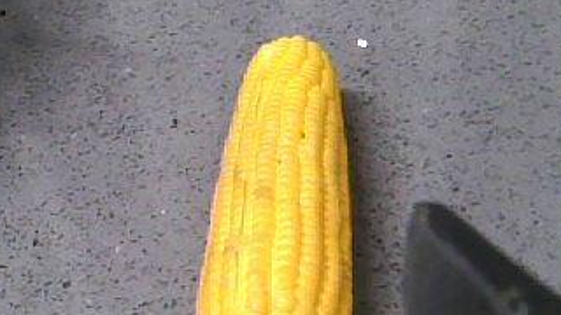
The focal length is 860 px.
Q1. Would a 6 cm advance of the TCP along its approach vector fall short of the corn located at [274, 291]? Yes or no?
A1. Yes

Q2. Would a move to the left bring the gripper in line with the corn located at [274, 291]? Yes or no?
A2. No

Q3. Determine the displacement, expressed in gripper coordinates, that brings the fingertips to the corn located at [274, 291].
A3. 3.4 cm right / 10.1 cm down / 12.6 cm forward

